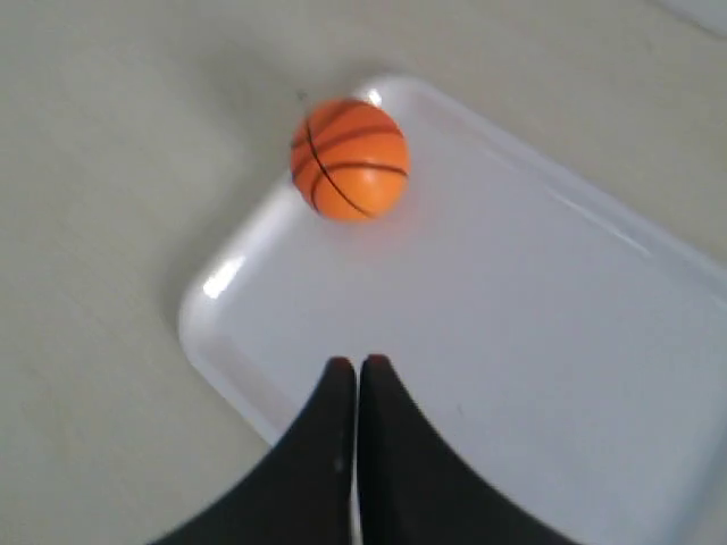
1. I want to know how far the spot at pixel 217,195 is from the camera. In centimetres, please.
The camera is 32.1 centimetres from the spot at pixel 217,195.
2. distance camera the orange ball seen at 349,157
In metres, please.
Looks like 0.251 metres.
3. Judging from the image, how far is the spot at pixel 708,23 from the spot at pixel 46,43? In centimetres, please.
About 40.7 centimetres apart.
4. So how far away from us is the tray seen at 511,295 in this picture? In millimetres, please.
Roughly 279 millimetres from the viewpoint.
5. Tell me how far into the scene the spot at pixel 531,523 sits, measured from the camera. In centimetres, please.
I'd say 6.3 centimetres.
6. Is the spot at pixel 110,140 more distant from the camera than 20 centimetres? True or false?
True.
